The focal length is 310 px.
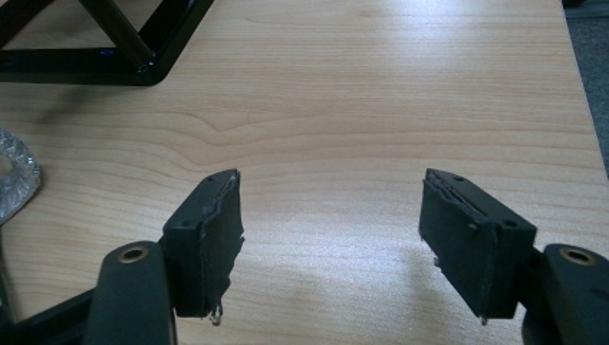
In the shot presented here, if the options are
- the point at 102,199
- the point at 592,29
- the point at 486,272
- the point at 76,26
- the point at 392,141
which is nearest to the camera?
the point at 486,272

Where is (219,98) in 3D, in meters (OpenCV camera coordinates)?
(-0.056, -0.049, 0.206)

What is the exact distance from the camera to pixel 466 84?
170 mm

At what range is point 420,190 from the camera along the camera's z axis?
14.6cm

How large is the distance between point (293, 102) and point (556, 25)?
0.515 feet

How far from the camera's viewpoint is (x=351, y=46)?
0.204 m

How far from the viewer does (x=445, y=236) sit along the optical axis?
0.271 ft

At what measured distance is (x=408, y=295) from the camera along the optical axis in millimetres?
125

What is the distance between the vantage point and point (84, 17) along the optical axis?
0.312 m

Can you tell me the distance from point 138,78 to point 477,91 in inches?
8.75

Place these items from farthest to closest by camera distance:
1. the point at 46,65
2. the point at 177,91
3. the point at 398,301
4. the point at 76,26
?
the point at 76,26 > the point at 46,65 > the point at 177,91 > the point at 398,301

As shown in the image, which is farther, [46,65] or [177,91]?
[46,65]

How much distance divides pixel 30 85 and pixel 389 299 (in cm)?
33.0

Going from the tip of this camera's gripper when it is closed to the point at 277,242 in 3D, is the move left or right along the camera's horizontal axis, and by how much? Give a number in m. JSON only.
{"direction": "left", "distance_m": 0.021}

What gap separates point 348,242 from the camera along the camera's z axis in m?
0.141

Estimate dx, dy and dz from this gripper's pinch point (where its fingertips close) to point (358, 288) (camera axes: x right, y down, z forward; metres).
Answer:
(0.014, 0.042, 0.018)

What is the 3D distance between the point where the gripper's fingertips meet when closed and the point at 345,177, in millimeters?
47

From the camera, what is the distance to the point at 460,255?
0.252 ft

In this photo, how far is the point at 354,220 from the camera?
14.6cm

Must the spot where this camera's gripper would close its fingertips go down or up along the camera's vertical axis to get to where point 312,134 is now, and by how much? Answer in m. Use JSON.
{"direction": "up", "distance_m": 0.028}

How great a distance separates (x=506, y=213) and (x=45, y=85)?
33.8 centimetres

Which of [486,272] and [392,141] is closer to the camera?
[486,272]

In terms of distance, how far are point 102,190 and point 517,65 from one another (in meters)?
0.249

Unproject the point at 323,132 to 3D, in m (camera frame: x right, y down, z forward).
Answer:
(0.011, -0.022, 0.174)

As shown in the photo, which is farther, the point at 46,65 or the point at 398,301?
the point at 46,65

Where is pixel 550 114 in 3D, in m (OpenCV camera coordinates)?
(0.121, -0.028, 0.152)

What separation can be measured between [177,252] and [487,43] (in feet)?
0.654
